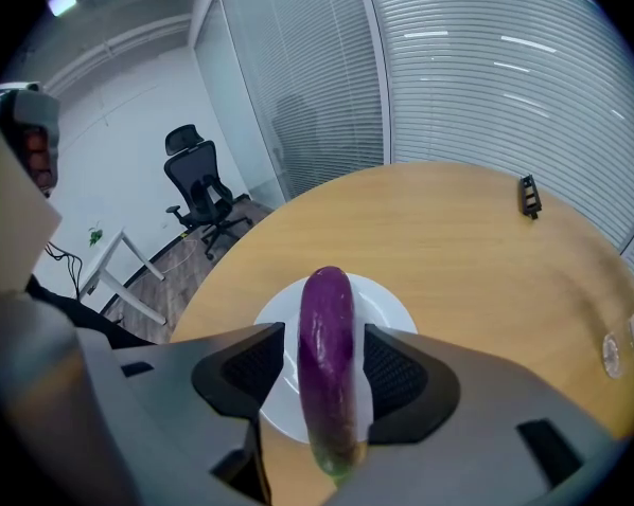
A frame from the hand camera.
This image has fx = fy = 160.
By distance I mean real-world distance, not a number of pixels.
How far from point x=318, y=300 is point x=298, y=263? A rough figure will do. 115 mm.
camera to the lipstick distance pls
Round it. Not found.
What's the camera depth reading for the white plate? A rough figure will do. 132 mm.
